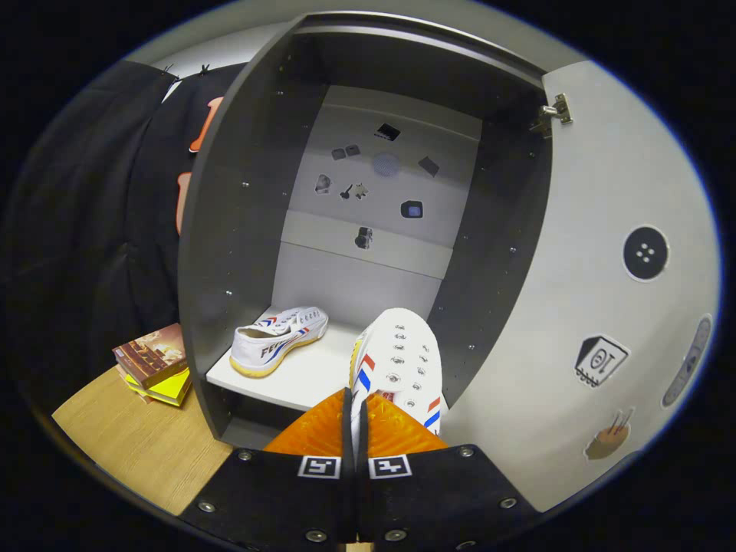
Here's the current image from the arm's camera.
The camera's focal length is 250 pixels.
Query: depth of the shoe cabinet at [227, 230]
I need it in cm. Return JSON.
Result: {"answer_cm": 25.7}
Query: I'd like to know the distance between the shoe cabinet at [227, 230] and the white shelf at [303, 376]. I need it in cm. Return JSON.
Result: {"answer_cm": 23.6}
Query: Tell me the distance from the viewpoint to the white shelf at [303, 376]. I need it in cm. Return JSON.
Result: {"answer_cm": 30.6}
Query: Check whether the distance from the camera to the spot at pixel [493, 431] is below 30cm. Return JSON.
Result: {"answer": true}
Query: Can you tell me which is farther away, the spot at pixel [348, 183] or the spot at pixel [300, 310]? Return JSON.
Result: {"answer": "spot at pixel [348, 183]"}
